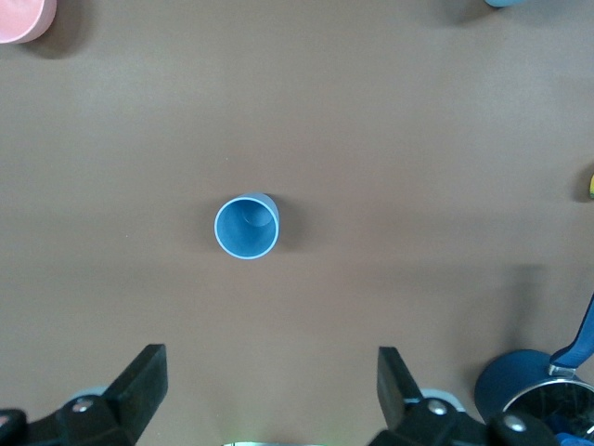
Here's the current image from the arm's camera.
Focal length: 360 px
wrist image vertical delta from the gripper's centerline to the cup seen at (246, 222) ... Up 2 centimeters.
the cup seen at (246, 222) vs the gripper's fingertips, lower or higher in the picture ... Higher.
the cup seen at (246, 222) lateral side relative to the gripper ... Left.
